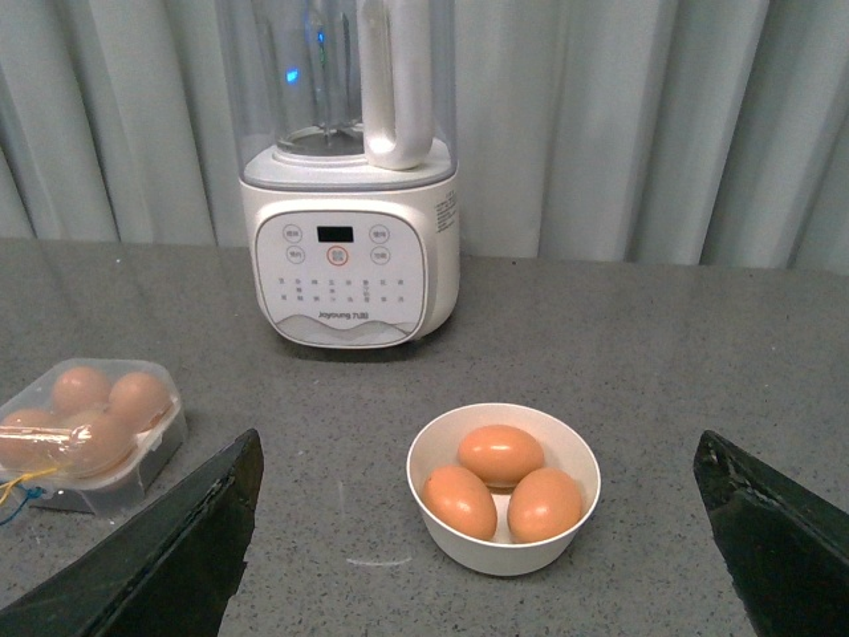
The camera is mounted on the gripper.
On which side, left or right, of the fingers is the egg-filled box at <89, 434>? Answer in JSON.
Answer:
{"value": "left"}
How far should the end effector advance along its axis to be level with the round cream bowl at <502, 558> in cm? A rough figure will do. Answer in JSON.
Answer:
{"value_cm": 11}
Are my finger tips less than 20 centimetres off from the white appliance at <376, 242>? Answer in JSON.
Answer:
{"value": false}
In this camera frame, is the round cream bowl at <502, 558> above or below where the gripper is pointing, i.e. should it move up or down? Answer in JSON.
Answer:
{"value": "down"}
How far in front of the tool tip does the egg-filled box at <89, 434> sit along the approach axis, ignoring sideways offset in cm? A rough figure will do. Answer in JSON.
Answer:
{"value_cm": 18}
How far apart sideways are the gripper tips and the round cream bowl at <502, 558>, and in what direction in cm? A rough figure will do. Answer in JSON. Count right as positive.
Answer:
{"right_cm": 3}
